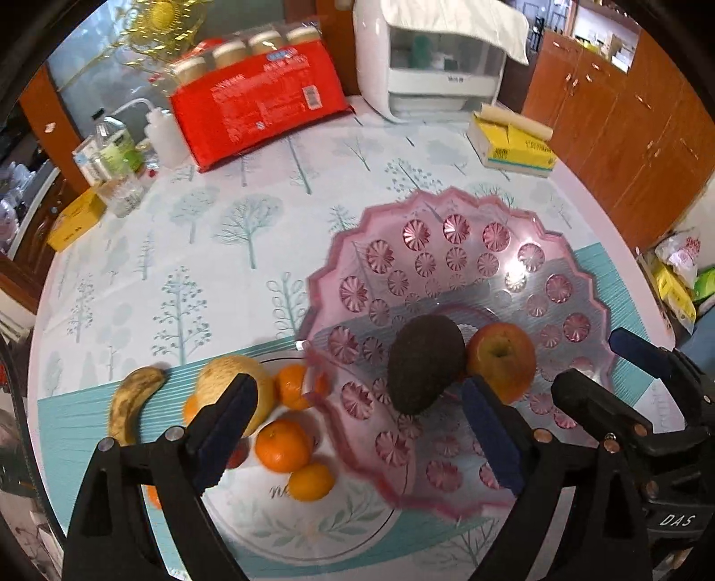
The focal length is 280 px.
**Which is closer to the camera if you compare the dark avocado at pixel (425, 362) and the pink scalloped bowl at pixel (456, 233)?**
the dark avocado

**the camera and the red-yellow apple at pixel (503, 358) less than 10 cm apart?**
no

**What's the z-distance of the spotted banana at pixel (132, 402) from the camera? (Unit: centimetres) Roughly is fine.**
approx. 20 cm

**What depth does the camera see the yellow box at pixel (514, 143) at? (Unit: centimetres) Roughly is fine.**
approx. 32 cm

